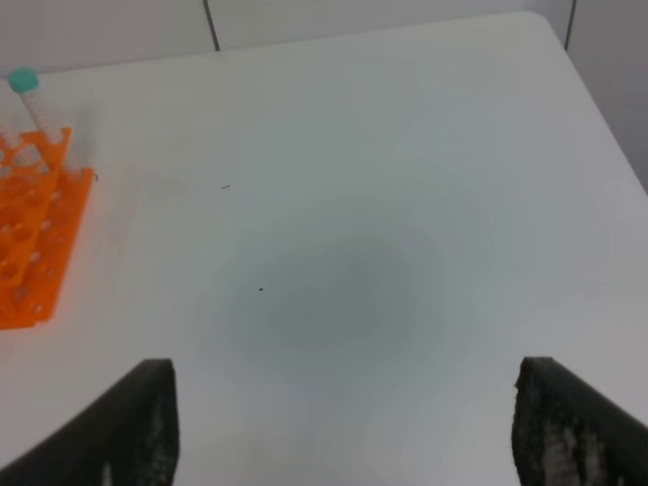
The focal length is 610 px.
Say the depth of the point at 360,66. Use centimetres. Leave out the unit.
63.5
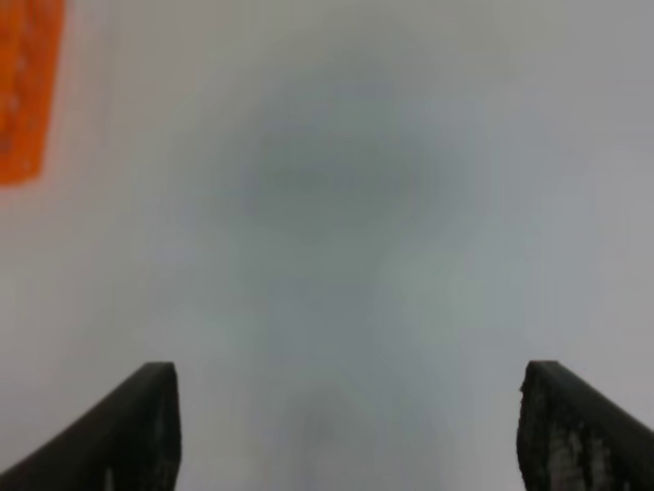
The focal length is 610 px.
Say the depth of the point at 413,331. Use centimetres. Leave out the unit.
35.8
